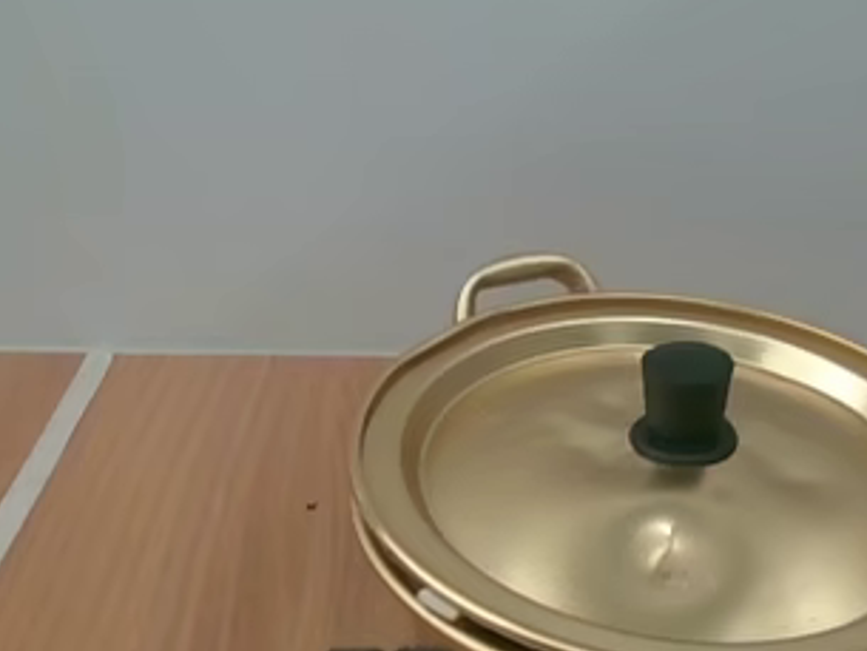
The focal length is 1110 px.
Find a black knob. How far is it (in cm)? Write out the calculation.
Position in the image: (683, 399)
Endpoints: (683, 342), (683, 467)
Size in the image = 467 - 342 = 125 px
Real size: about 3.2 cm
Distance from the camera = focal length * real size / size in the image = 1110 * 3.2 / 125 = 28.4 cm
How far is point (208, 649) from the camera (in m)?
0.334
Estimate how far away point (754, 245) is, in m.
0.481
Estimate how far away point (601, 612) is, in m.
0.248
